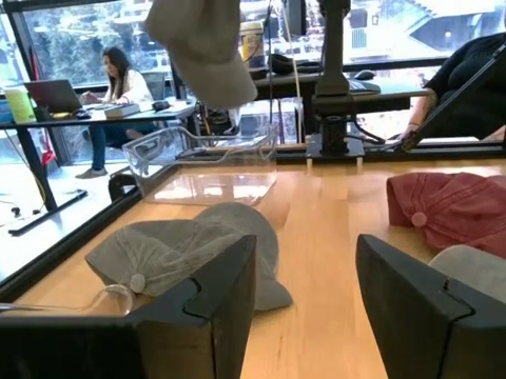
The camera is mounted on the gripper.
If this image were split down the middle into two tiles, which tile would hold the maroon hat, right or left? Right.
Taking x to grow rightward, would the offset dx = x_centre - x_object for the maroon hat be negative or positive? Negative.
